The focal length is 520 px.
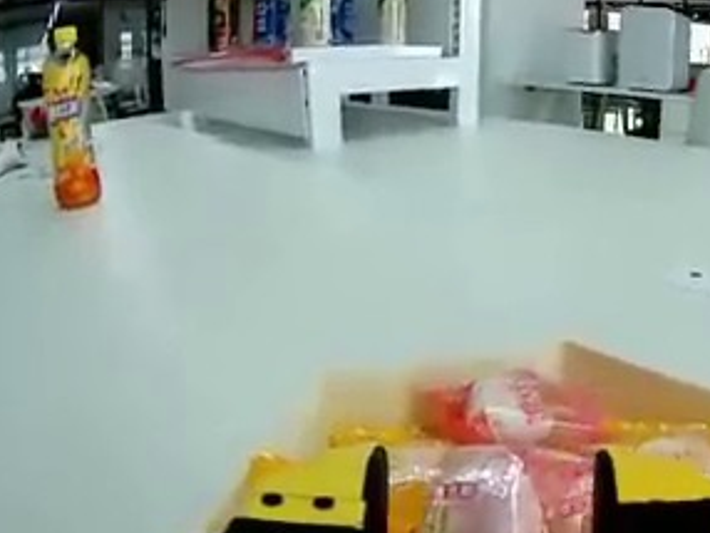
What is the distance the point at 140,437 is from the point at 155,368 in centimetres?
6.1

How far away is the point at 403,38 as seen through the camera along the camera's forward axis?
38.78 inches

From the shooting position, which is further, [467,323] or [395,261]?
[395,261]

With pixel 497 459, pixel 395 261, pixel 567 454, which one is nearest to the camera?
pixel 497 459

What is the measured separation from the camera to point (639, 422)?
0.18 metres

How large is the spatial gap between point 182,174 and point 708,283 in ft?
2.26

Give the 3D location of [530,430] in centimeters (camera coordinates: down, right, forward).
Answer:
(6.1, 6.0, 17.6)

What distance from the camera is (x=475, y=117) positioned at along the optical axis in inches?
40.53

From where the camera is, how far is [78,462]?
21.0cm

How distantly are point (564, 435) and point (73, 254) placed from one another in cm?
45.9

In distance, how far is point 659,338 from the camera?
0.27 metres

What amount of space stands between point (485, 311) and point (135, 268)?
0.29 m

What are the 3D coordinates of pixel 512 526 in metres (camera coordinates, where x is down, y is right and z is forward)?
(0.067, 0.035, 0.116)

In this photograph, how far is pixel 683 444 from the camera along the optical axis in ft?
0.49

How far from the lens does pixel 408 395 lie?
8.32 inches

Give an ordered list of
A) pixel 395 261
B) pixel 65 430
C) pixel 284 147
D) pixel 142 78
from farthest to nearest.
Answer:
pixel 142 78 → pixel 284 147 → pixel 395 261 → pixel 65 430

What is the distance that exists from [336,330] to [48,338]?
20.4 cm

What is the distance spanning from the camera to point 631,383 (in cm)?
18.8

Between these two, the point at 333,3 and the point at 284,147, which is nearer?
the point at 284,147

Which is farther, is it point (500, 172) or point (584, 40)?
point (584, 40)

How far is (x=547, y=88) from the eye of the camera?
8.030ft

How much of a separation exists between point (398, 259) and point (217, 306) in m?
0.15

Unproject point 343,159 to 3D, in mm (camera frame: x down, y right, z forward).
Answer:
(-157, -19, 769)
